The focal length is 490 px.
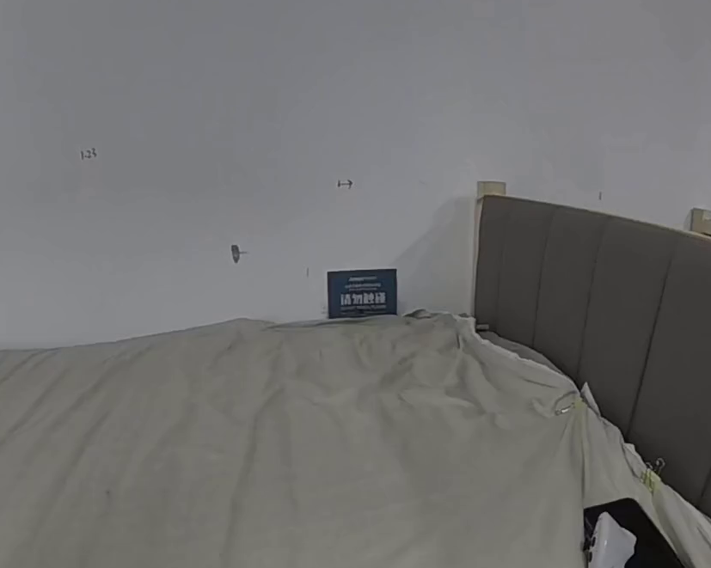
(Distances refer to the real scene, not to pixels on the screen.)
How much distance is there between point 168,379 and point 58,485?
34.9cm

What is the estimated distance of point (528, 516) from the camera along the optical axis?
47.1cm

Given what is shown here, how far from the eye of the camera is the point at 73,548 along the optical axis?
40.2 cm

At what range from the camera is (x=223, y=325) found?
1162mm

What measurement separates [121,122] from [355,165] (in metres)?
0.570

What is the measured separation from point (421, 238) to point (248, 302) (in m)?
0.467

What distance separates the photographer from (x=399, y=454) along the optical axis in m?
0.599

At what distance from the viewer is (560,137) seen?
1.265 metres

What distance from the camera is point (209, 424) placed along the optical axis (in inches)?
26.33

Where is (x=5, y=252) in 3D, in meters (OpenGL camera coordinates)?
(-0.885, 0.125, -1.047)

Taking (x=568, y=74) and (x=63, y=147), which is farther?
(x=568, y=74)

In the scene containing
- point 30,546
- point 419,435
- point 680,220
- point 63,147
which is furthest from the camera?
point 680,220

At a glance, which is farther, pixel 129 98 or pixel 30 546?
pixel 129 98

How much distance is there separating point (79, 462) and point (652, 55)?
1759 millimetres

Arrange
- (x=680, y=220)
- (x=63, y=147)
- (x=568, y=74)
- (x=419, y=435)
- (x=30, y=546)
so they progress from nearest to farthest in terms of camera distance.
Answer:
(x=30, y=546) < (x=419, y=435) < (x=63, y=147) < (x=568, y=74) < (x=680, y=220)

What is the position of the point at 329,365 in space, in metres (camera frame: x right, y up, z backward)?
(-0.046, -0.148, -0.879)

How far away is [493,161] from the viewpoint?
4.091 feet

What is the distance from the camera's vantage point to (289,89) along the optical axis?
1.120 m

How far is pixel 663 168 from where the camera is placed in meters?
1.344

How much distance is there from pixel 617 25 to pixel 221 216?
126.3cm

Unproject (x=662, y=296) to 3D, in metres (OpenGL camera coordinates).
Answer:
(0.394, 0.003, -0.559)

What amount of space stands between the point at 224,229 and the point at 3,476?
0.774 metres

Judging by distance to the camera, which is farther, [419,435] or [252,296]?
[252,296]
